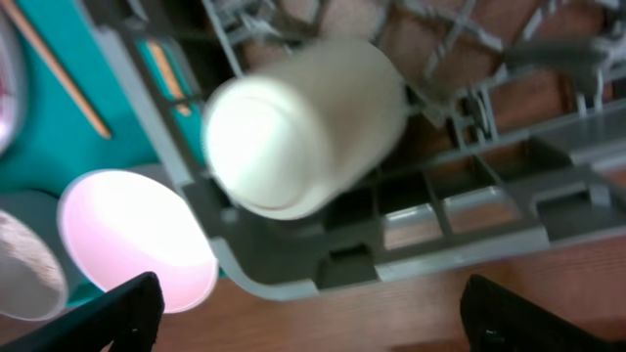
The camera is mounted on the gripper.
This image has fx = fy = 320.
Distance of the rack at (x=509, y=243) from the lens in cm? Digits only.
12.1
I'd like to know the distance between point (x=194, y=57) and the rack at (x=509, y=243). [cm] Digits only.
17.0
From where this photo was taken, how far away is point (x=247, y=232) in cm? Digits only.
16.2
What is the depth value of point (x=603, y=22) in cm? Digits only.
16.8
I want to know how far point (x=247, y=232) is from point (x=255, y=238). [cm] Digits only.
0.7
